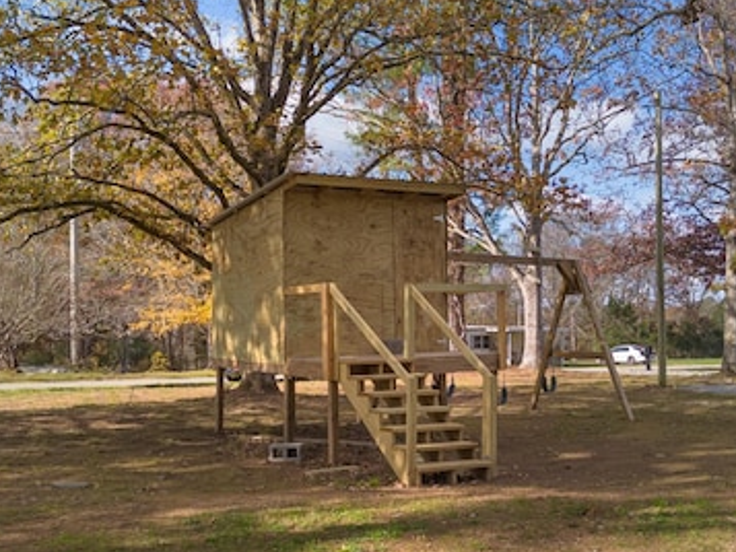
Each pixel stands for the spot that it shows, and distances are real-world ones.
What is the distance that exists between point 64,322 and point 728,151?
27.8 meters

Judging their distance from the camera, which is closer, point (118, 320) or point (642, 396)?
point (642, 396)

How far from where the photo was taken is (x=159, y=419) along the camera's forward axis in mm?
15156

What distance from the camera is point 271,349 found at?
10.2m

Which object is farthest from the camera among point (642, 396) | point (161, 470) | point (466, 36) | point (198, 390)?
point (198, 390)

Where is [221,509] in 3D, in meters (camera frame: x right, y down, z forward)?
(-1.16, 1.85, 7.04)

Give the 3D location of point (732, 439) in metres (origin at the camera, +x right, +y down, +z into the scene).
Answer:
(4.47, 2.01, 10.64)

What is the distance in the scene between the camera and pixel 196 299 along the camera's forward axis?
3037 centimetres

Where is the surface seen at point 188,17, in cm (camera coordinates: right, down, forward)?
(-275, -397, 1414)

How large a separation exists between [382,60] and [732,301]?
1423 centimetres

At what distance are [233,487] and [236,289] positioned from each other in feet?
12.9

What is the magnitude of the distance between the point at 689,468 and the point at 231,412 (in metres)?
8.89

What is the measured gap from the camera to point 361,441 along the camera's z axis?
35.6 feet

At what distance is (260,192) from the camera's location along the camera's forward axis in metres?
10.2

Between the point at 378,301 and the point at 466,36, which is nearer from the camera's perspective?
the point at 378,301

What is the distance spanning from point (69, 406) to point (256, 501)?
1144 centimetres

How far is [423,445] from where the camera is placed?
7945 mm

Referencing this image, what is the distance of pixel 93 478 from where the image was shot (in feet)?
29.1

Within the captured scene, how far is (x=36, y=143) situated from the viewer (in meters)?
15.0

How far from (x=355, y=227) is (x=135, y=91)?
4.71 meters

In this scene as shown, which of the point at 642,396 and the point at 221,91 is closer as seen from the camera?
the point at 221,91

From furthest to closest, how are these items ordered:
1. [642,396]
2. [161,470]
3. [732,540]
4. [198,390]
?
[198,390] > [642,396] > [161,470] > [732,540]

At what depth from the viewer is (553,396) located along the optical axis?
60.3 feet
